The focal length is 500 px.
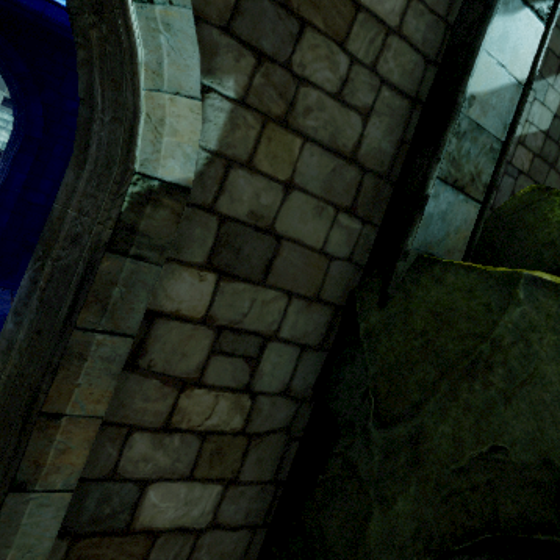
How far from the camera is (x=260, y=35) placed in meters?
2.91

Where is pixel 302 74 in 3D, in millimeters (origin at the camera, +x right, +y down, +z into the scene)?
(155, -1327, 3102)

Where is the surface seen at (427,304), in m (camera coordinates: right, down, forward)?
(1.00, 0.16, 3.27)

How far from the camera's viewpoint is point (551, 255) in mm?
3726

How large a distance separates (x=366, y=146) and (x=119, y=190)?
1.69 m

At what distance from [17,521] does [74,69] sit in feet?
38.9

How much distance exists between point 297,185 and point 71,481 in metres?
2.11

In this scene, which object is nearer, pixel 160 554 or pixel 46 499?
pixel 46 499

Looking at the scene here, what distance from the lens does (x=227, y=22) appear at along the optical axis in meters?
2.81

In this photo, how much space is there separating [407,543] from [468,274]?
1601 mm

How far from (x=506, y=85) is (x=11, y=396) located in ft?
12.3

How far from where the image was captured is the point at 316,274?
3.55m

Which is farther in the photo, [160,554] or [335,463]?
[160,554]

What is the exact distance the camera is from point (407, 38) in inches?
133

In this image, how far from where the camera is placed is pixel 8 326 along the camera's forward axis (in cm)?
294

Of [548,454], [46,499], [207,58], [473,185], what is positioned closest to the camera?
[548,454]

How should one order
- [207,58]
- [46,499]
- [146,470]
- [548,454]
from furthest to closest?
[146,470]
[46,499]
[207,58]
[548,454]

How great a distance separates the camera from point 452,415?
2787mm

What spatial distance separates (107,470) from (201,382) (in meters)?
0.68

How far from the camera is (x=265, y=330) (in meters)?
3.47

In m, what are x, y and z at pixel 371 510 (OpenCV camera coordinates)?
(0.51, 1.21, 2.77)

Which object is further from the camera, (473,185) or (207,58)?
(473,185)

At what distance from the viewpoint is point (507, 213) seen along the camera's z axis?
14.5 ft
